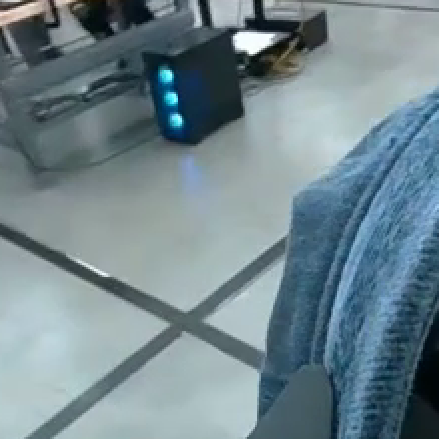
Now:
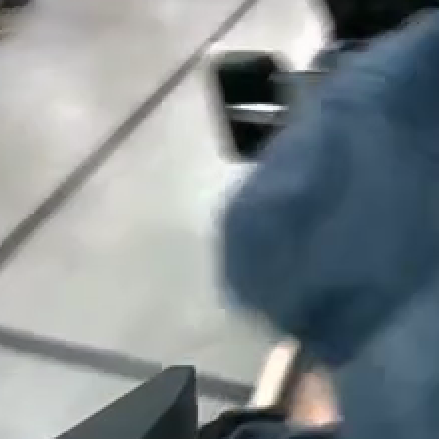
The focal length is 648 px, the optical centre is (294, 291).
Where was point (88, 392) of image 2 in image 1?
hidden
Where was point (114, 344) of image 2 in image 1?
hidden
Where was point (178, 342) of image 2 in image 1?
hidden
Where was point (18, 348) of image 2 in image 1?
[248, 359]
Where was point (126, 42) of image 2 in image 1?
[404, 82]
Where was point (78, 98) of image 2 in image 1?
[349, 134]
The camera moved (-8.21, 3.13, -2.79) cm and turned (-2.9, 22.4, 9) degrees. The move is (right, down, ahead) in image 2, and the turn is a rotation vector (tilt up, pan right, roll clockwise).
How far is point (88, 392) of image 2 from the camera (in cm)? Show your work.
Same point in image 1: hidden, so can't triangulate
Estimated depth ~ 178.3 cm
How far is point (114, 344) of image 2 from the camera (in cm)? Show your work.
Same point in image 1: hidden, so can't triangulate
Estimated depth ~ 192.6 cm
